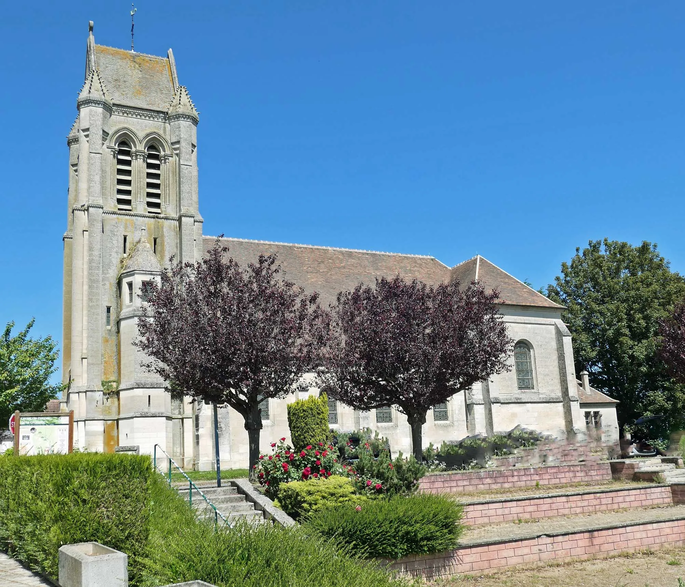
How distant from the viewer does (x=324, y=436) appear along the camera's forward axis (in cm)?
1443

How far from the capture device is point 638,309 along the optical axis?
131 ft

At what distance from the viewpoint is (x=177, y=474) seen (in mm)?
16453

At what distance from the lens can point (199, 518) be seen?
10.3 m

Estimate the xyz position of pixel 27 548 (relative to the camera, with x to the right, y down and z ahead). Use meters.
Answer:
(-4.44, 3.60, 9.34)

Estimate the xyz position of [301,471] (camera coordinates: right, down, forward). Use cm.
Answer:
(-82, 357, 1331)

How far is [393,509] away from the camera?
1054 centimetres

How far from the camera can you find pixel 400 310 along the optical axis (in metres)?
19.5

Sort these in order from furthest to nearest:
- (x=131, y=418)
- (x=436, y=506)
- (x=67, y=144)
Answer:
1. (x=67, y=144)
2. (x=131, y=418)
3. (x=436, y=506)

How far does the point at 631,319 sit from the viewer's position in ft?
132

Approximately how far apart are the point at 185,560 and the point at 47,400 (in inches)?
1068

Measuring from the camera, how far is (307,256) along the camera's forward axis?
1423 inches

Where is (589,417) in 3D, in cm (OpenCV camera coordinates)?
(1375, 689, 3691)

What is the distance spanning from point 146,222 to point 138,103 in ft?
21.8

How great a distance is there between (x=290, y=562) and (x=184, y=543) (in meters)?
1.26

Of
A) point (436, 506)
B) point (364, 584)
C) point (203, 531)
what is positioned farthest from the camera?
point (436, 506)

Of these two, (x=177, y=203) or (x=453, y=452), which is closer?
(x=453, y=452)

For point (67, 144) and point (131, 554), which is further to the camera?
point (67, 144)

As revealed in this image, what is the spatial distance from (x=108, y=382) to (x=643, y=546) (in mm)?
23714

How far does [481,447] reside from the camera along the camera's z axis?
19234 mm

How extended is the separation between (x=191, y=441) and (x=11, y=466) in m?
19.9

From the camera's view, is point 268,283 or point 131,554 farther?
point 268,283

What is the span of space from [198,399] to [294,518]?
24.5 feet
